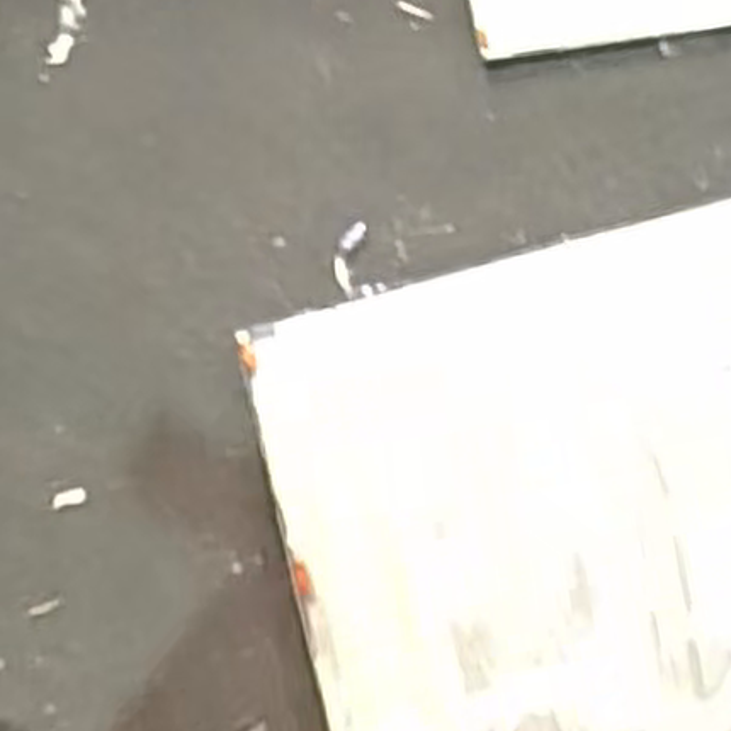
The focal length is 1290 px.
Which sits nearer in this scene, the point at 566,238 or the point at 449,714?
the point at 449,714

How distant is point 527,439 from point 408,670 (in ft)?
0.89

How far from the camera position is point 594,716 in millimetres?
1308

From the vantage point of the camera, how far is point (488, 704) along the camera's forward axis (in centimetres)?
132.3

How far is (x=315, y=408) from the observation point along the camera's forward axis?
1441 mm

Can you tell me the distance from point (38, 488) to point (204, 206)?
361 mm

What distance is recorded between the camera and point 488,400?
56.35 inches

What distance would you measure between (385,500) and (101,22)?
2.322 ft

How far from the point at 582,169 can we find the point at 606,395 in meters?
0.28

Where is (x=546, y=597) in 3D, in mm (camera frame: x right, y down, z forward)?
(189, 239, 1360)

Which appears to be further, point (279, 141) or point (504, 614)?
point (279, 141)

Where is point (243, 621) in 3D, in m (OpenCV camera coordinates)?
(-0.120, 0.257, 1.375)

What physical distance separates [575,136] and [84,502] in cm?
68.9

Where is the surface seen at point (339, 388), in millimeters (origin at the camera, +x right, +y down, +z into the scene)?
(-27, 24, 1446)

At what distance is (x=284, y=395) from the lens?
1448 millimetres

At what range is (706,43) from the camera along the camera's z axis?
1.53 metres

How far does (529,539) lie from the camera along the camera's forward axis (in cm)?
138.3

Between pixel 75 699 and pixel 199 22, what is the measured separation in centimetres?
79.3

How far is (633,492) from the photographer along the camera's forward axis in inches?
55.07

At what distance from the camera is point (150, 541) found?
4.636 ft
